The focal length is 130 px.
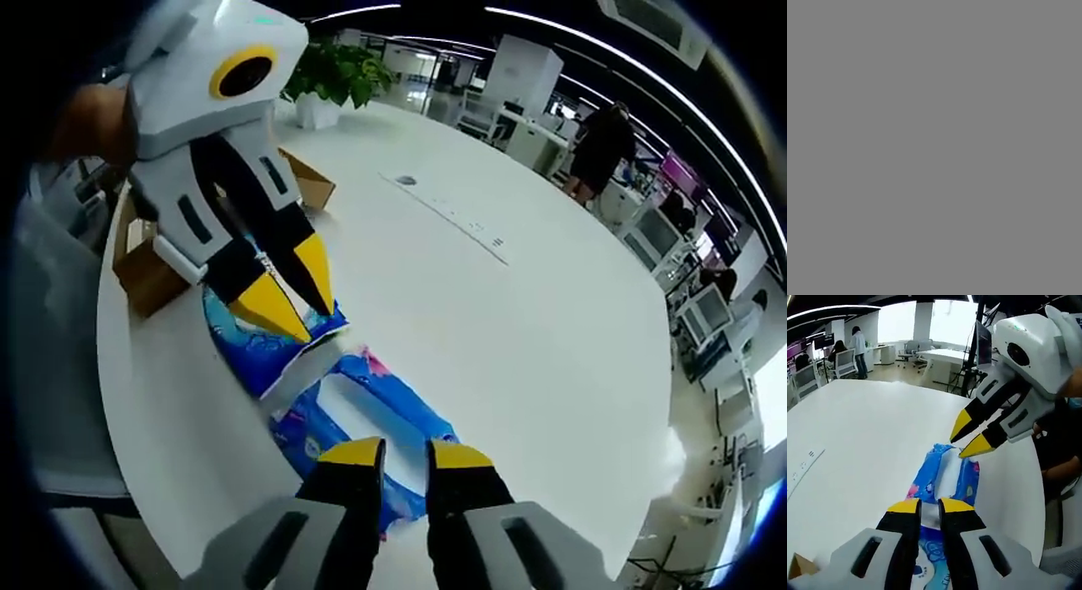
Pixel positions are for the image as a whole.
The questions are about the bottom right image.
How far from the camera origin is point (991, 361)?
2.167 feet

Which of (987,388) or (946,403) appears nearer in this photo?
(987,388)

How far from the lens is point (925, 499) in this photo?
16.0 centimetres

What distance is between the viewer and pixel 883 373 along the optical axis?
3.121 metres

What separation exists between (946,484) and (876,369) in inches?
179.95

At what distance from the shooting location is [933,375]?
7.925ft

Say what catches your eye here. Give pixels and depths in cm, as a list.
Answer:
- broad white tabletop [859,436]: 29.8 cm
- blue printed plastic pack [945,479]: 17.7 cm

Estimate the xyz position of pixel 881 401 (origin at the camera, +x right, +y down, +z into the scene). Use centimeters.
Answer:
(-19.4, -15.2, 43.2)

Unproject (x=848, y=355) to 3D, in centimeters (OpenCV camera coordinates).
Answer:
(-166.1, -170.2, 169.4)

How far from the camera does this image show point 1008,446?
0.329 m

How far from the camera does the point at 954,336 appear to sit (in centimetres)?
325.2

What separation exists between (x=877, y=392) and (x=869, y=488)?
0.413m

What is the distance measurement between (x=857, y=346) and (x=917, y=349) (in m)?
1.956

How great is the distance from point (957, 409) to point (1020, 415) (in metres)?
0.331

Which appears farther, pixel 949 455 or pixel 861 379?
pixel 861 379

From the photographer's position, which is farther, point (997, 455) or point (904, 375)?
point (904, 375)

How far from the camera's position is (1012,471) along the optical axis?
26.9 centimetres

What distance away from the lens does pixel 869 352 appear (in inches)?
109.58
